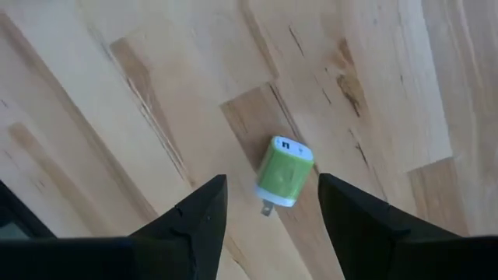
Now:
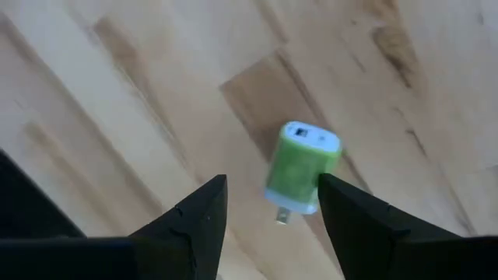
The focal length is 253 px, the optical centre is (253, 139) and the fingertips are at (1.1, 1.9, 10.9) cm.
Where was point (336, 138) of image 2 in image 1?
[309, 150]
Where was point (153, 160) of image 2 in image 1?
[148, 163]
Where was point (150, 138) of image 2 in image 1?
[148, 144]
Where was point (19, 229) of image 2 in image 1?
out of view
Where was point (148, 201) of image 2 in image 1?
[136, 201]
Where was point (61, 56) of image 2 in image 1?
[68, 65]
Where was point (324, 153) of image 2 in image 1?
[304, 161]
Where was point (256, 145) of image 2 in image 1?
[245, 153]
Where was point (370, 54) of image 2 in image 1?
[336, 92]
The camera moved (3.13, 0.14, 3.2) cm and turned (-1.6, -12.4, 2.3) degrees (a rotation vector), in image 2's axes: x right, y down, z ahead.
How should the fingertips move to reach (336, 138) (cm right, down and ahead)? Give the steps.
Match in image 1: (309, 150)
Lens distortion: small
Corrected for the turn = (309, 150) rotated by (1.6, 12.4, -2.3) degrees = (371, 140)
Parallax in x = 371 − 336 = 35 px
Pixels from centre = 371 − 253 = 118 px
Depth = (focal length × move right − pixels from centre × move ahead) ÷ parallax = (253 × 3.13 − 118 × 3.2) ÷ 35 = (791.89 − 377.6) ÷ 35 = 414.29 ÷ 35 = 11.8 cm
Right of the camera = (x − centre x) × depth ÷ focal length = (336 − 253) × 11.8 ÷ 253 = 3.9 cm
Down from the camera = (y − centre y) × depth ÷ focal length = (138 − 139) × 11.8 ÷ 253 = 0.0 cm
From the fingertips = (right, down, depth) − fingertips = (3.9, 0.0, 11.8) − (1.1, 1.9, 10.9) = (2.8, -1.9, 0.9) cm
Between the fingers? maybe
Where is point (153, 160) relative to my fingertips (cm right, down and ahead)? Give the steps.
Match in image 1: (148, 163)
Lens distortion: small
Corrected for the turn = (148, 163) rotated by (1.6, 12.4, -2.3) degrees = (209, 157)
Parallax in x = 209 − 153 = 56 px
Pixels from centre = 209 − 253 = -44 px
Depth = (focal length × move right − pixels from centre × move ahead) ÷ parallax = (253 × 3.13 − (-44) × 3.2) ÷ 56 = (791.89 − (-140.8)) ÷ 56 = 932.69 ÷ 56 = 16.7 cm
Right of the camera = (x − centre x) × depth ÷ focal length = (153 − 253) × 16.7 ÷ 253 = -6.6 cm
Down from the camera = (y − centre y) × depth ÷ focal length = (160 − 139) × 16.7 ÷ 253 = 1.4 cm
From the fingertips = (right, down, depth) − fingertips = (-6.6, 1.4, 16.7) − (1.1, 1.9, 10.9) = (-7.7, -0.5, 5.8) cm
Between the fingers? no
